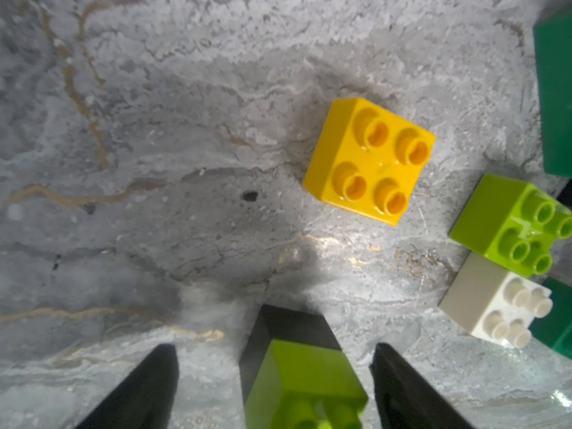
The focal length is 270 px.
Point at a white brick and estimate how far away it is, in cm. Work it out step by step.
Position in the image: (492, 306)
Edges: (479, 338), (512, 272)
Span in pixels = √((512 − 479)² + (338 − 272)²) = 74 px
Actual span ≈ 3.2 cm
Depth = focal length × actual span / span in pixels = 270 × 3.2 / 74 = 11.7 cm
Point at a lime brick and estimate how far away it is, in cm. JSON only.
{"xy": [302, 401], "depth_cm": 7.3}
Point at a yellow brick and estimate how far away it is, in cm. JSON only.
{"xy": [368, 160], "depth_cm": 8.7}
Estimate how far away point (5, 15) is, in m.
0.072
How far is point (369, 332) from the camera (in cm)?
13.5
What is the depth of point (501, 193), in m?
0.112
